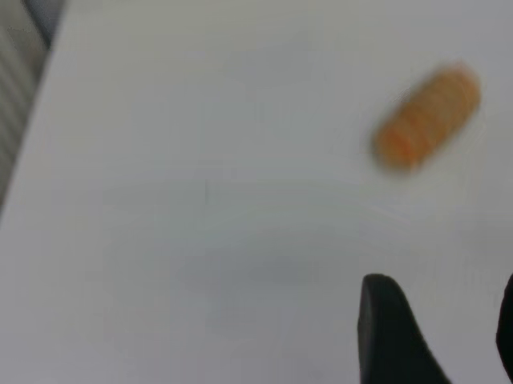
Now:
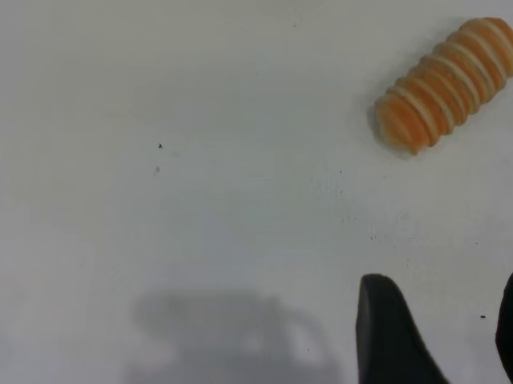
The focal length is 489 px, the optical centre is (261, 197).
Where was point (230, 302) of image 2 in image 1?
[274, 299]
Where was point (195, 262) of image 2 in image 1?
[241, 270]
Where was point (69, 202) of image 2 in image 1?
[137, 235]
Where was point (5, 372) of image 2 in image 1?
[87, 374]
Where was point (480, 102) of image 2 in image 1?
[452, 130]
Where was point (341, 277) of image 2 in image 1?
[366, 271]
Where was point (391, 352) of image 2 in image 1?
on the gripper
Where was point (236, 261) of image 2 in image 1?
[275, 266]
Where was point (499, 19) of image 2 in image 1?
[456, 72]
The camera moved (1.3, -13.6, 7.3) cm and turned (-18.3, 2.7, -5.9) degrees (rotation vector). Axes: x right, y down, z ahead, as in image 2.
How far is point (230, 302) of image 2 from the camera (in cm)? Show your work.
Match in image 1: (274, 299)
Lens distortion: small
Without the rotation = (274, 299) rotated by (18.3, -2.7, 5.9) degrees = (248, 141)
Shift in y = 141 - 302 = -161 px
Pixels from centre = 141 - 197 = -56 px
Depth = (focal length × move down - pixels from centre × move ahead) / shift = (489 × (-13.6) - (-56) × 7.3) / (-161) = (-6650.4 - (-408.8)) / (-161) = -6241.6 / (-161) = 38.8 cm
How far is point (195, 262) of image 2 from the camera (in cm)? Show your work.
Match in image 1: (241, 270)
Lens distortion: small
Without the rotation = (241, 270) rotated by (18.3, -2.7, 5.9) degrees = (218, 109)
Shift in y = 109 - 262 = -153 px
Pixels from centre = 109 - 197 = -88 px
Depth = (focal length × move down - pixels from centre × move ahead) / shift = (489 × (-13.6) - (-88) × 7.3) / (-153) = (-6650.4 - (-642.4)) / (-153) = -6008 / (-153) = 39.3 cm
